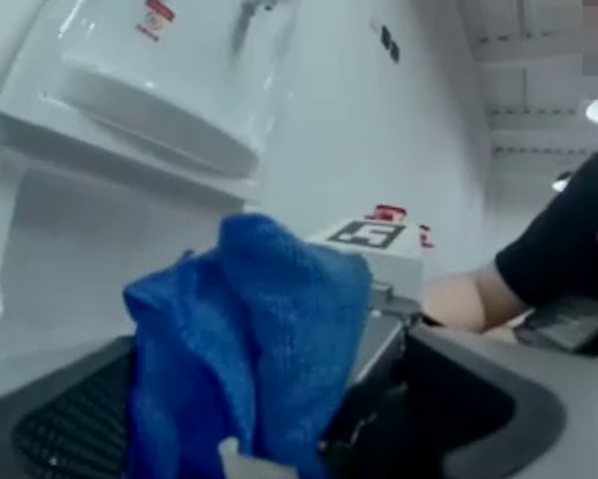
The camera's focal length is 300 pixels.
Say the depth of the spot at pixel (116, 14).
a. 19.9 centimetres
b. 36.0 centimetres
a.
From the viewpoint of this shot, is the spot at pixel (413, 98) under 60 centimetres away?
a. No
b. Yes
a.
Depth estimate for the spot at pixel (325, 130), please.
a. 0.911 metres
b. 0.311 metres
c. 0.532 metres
a.
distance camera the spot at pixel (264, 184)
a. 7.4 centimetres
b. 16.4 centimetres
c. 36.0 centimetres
c.
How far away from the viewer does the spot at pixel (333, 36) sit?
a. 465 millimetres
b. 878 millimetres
b.
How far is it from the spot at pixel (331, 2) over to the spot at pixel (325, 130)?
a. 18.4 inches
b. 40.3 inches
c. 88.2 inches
a.
